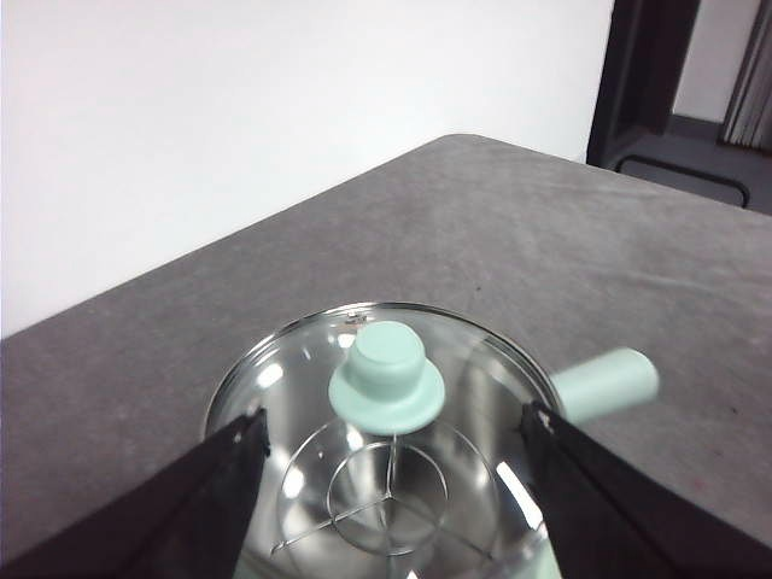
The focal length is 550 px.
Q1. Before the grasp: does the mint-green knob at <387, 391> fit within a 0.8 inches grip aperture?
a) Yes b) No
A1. b)

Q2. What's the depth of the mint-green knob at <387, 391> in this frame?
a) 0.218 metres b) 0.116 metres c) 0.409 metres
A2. a)

